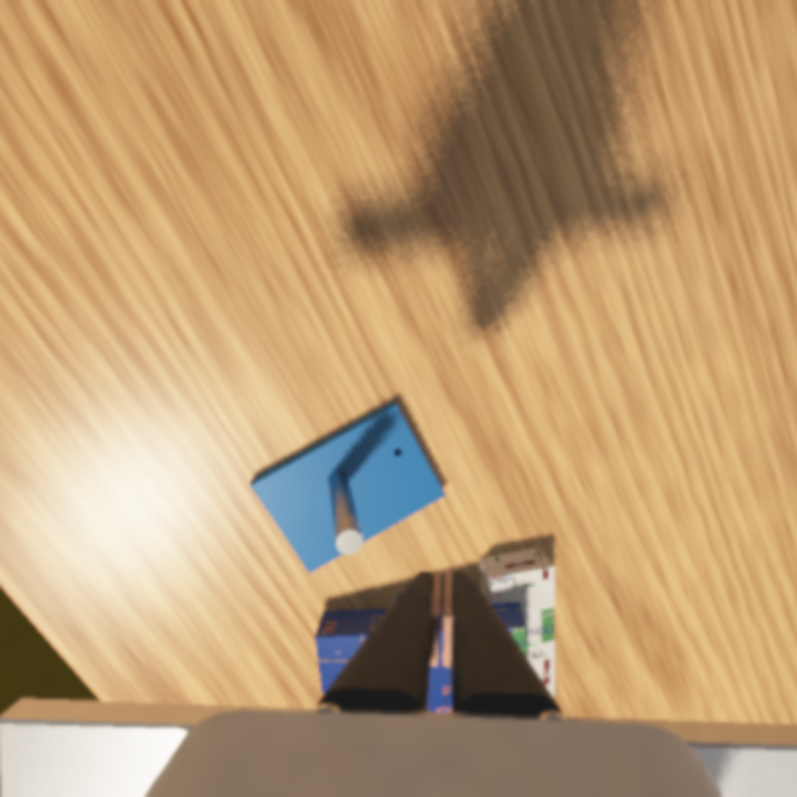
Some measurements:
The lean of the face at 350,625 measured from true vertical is 2°.
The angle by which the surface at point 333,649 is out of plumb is 76°.
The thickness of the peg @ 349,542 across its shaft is 1.0 cm.
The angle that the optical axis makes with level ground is 73°.
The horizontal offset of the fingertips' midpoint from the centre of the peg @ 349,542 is 2.5 cm.
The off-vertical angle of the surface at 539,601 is 90°.
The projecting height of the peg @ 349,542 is 6.4 cm.
